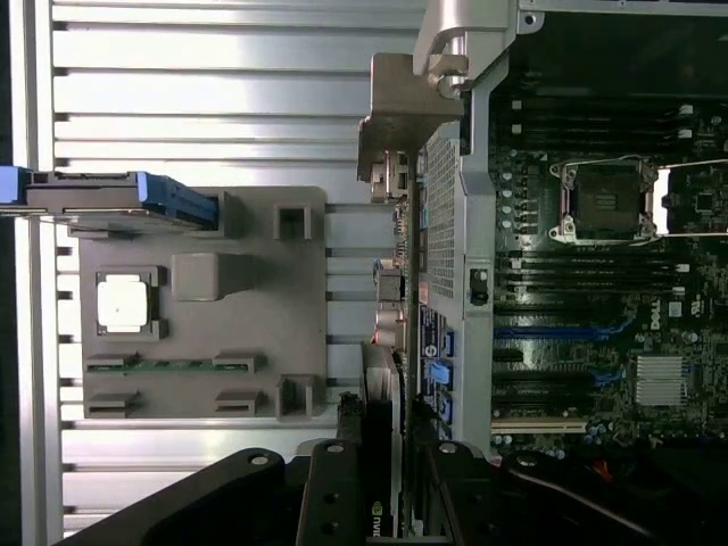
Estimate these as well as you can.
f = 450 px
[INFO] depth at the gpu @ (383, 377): 0.142 m
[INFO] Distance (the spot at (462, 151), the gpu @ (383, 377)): 0.161 m
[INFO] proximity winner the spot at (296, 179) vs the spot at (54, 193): The spot at (54, 193)
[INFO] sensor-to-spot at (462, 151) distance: 0.255 m
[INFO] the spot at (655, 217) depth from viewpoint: 0.386 m
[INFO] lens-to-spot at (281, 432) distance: 0.413 m
